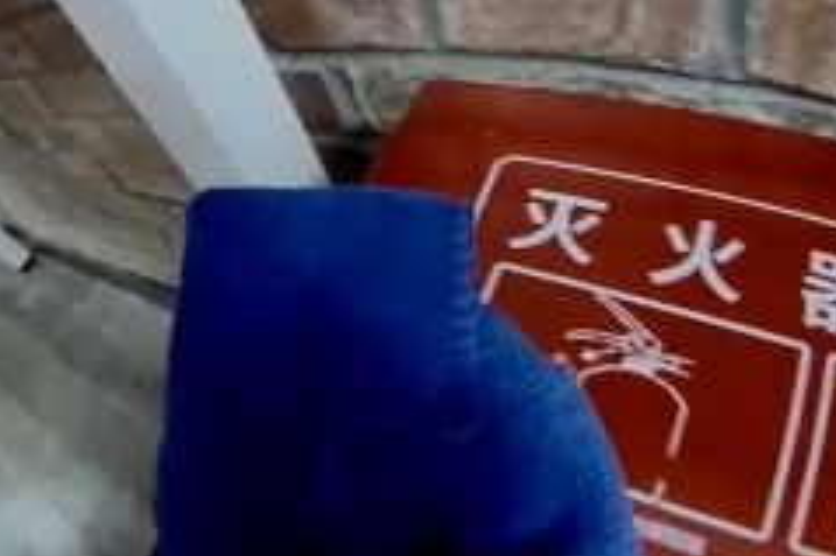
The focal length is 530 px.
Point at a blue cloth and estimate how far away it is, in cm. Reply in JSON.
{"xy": [358, 417], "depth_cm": 10.7}
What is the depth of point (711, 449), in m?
0.102
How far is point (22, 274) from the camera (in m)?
1.179
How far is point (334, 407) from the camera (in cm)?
10.9
